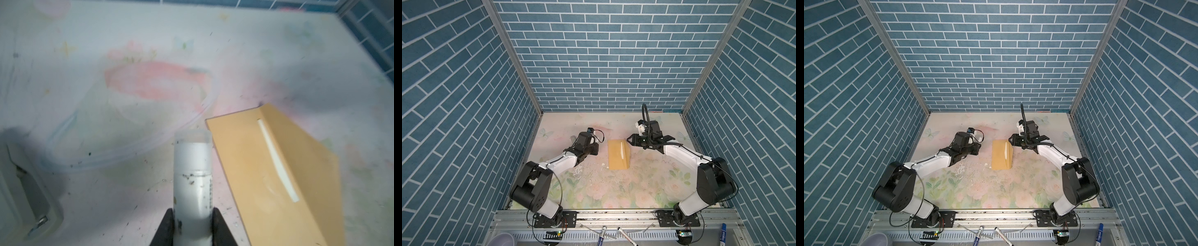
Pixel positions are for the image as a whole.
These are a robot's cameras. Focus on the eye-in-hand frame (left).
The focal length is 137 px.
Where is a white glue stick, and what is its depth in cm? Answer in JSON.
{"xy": [193, 168], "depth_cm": 7.9}
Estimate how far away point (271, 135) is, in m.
0.24
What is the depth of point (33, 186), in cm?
14.3
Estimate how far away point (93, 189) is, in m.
0.16
